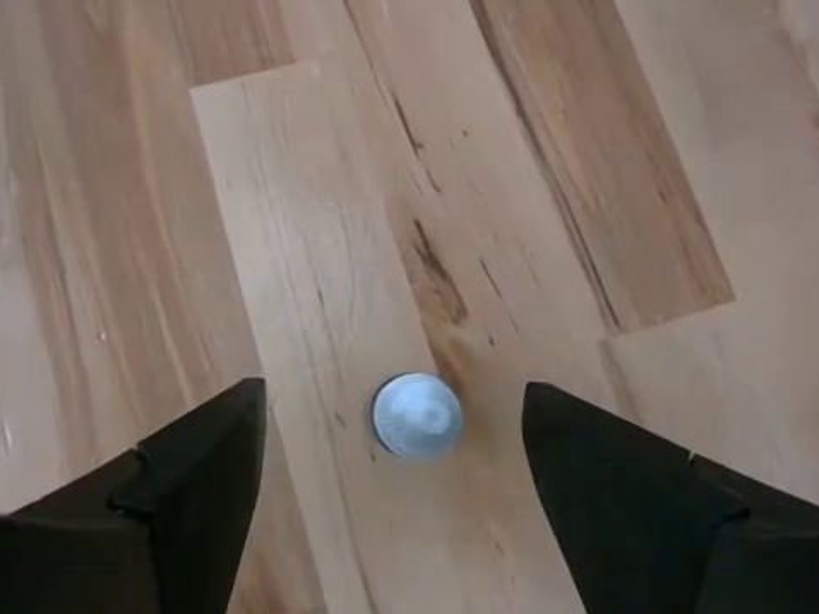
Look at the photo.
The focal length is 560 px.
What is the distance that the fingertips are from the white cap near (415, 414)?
0.2 inches.
